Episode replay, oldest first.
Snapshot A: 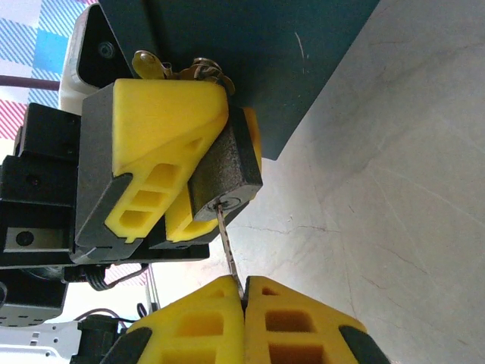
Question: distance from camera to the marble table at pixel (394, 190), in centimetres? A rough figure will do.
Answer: 13cm

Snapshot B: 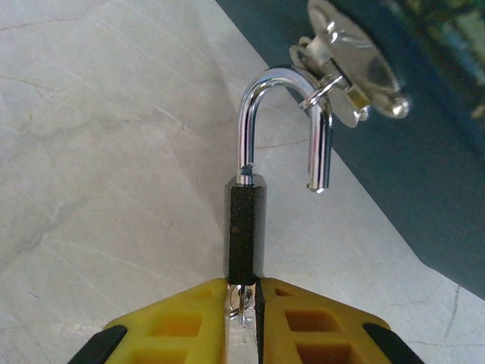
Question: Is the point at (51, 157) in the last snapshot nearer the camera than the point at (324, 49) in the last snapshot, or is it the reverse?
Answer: The point at (324, 49) in the last snapshot

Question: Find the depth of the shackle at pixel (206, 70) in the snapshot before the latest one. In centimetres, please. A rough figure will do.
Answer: 10cm

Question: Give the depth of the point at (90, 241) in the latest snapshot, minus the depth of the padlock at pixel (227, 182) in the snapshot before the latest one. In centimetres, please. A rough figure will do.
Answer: 3cm

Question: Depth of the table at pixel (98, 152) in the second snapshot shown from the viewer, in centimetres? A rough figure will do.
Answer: 11cm

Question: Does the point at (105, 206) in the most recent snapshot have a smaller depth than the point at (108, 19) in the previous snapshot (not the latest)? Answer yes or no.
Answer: No

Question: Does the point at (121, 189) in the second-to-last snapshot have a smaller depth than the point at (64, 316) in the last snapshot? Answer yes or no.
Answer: Yes

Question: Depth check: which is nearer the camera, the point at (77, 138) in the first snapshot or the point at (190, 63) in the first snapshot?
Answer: The point at (190, 63) in the first snapshot

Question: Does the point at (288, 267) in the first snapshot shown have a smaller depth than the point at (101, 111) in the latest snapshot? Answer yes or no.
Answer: No

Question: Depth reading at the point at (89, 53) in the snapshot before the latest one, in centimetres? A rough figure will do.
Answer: 15cm

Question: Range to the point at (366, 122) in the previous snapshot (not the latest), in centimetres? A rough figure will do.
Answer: 15cm

